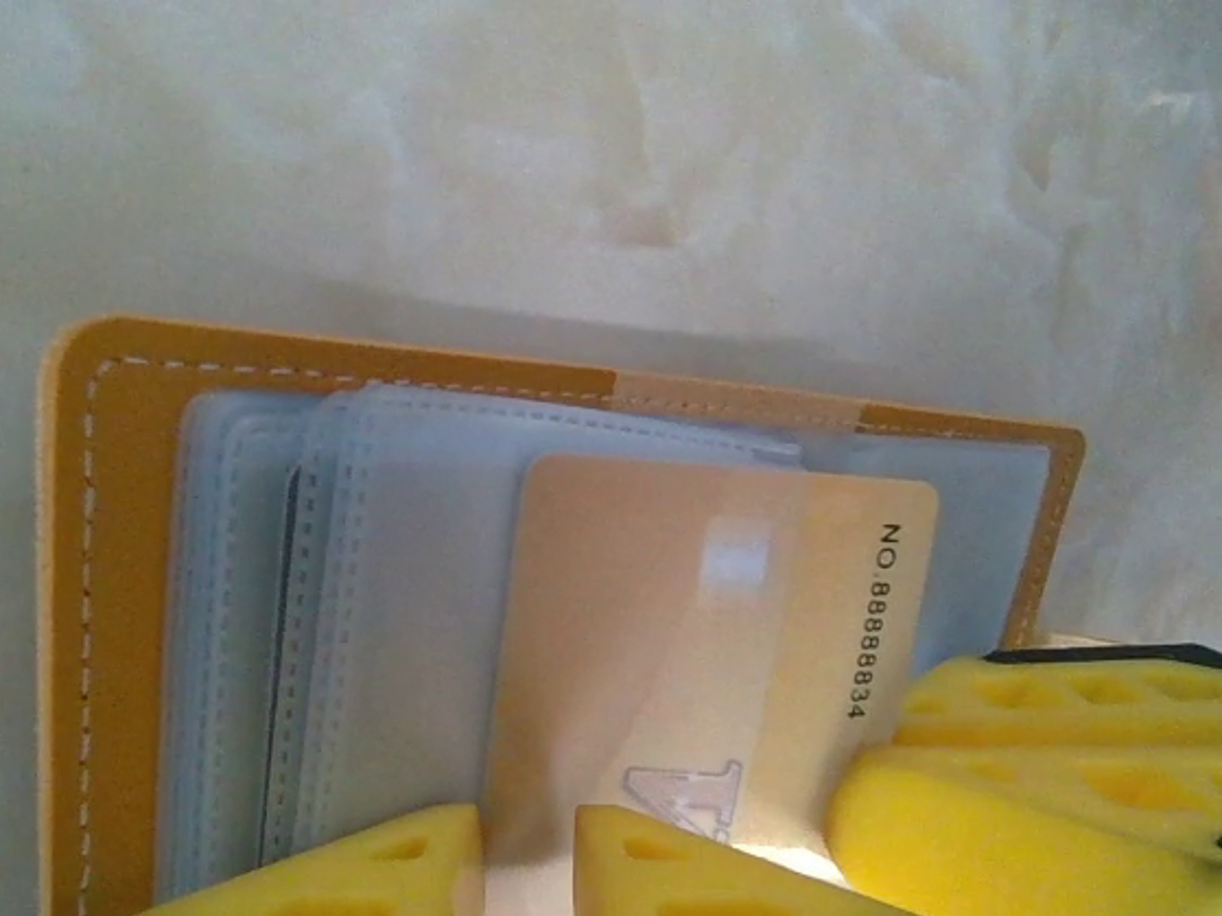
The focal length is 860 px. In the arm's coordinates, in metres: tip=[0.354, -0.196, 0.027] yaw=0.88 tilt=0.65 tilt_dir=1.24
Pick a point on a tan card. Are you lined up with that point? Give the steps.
Tan card: pixel (709, 639)
Spot straight below the gripper: (524, 845)
Offset right in the picture ≈ 0.021 m
Offset up in the picture ≈ 0.022 m
Picture right, in the arm's axes = (cos(yaw), sin(yaw)) = (cos(0.88), sin(0.88)) = (0.637, 0.771)
Picture up, in the arm's axes = (-sin(yaw), cos(yaw)) = (-0.771, 0.637)
Move = offset right × picture right + offset up × picture up = 0.021 × (0.637, 0.771) + 0.022 × (-0.771, 0.637) = (-0.004, 0.030) m
Target = tip + move = (0.354, -0.196) + (-0.004, 0.030) = (0.350, -0.166) m
Distance to move = √((-0.004)² + 0.030²) = 0.030 m
Lined up (within 0.02 m)? 0.030 ≥ 0.02, so no
